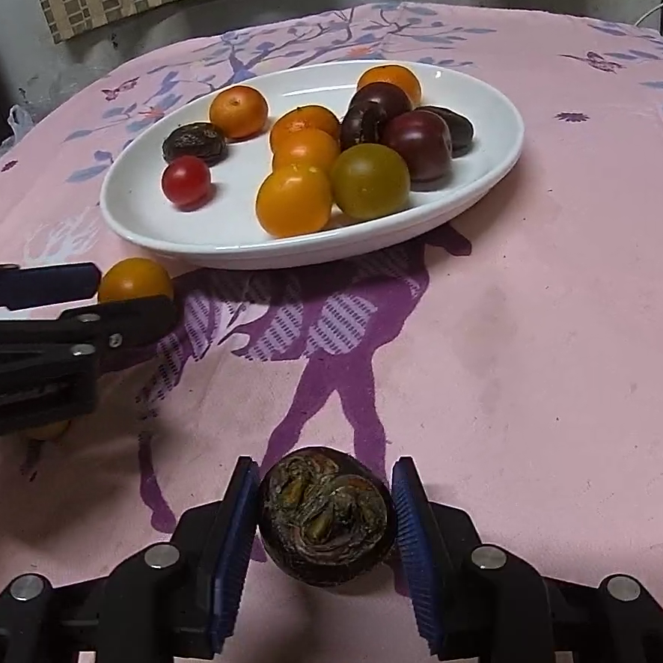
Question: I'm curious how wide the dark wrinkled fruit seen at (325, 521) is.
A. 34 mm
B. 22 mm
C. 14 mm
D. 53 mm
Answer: A

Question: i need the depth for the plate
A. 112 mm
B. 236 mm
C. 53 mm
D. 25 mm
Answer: B

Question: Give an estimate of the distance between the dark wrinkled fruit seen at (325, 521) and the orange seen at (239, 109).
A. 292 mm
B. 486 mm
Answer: A

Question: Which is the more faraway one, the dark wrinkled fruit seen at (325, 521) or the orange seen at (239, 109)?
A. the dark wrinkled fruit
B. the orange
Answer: B

